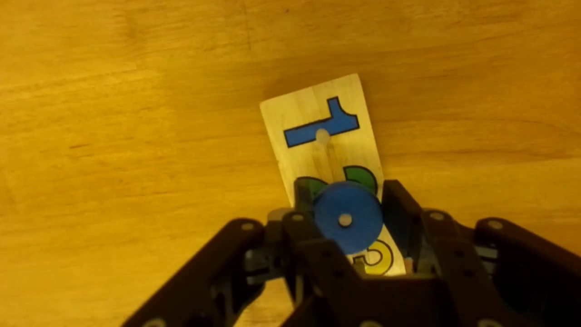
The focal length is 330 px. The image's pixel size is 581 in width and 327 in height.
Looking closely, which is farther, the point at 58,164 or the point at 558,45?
the point at 58,164

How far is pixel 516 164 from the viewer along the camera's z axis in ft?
0.629

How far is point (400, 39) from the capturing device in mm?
177

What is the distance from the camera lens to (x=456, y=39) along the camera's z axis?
0.176m

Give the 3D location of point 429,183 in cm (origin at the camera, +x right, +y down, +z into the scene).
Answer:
(8.2, 1.1, 19.7)

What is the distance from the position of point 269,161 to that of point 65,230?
0.140 m

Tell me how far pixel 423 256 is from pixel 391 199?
0.038m

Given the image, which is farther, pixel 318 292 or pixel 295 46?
pixel 295 46

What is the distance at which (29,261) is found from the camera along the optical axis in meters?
0.220

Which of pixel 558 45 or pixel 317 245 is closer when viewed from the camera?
pixel 317 245

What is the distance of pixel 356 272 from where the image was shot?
0.292 feet

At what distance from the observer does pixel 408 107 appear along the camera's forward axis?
18.6 cm

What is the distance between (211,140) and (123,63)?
0.208ft

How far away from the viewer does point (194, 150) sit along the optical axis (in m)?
0.197

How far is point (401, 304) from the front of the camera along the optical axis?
0.085 m

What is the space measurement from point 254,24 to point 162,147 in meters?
0.088

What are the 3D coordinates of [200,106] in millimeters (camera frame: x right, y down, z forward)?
(-52, -33, 190)
